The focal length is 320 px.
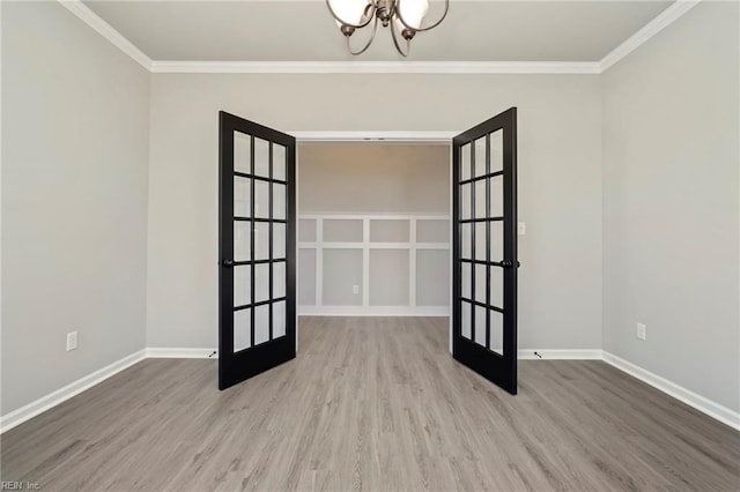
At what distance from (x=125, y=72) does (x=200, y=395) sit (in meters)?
2.71

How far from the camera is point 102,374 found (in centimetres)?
249

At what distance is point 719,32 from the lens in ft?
6.56

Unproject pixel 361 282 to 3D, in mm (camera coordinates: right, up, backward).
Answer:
(-127, -535, -4703)

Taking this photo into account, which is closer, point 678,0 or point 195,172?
point 678,0

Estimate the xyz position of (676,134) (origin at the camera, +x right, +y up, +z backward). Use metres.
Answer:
(2.18, 0.79, -2.27)

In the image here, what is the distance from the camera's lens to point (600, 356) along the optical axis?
2.98 m

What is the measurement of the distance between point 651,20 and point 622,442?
2936 mm

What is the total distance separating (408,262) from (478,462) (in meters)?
3.22

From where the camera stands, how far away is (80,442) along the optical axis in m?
1.73

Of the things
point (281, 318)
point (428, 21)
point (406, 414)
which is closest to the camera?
point (406, 414)

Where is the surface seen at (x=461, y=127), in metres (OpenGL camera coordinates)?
(0.87, 1.12, -3.01)

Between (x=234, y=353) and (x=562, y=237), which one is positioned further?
(x=562, y=237)

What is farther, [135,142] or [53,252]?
[135,142]

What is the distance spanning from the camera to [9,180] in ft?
6.03

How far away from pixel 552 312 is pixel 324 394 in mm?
2198

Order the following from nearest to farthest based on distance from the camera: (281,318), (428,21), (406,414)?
(406,414) < (428,21) < (281,318)

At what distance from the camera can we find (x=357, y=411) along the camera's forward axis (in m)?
2.05

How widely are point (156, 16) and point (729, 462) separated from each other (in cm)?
445

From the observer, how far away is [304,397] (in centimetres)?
224

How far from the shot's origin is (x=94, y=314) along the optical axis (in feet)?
7.95

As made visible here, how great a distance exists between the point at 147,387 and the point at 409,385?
1.96 metres

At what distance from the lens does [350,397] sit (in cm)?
223
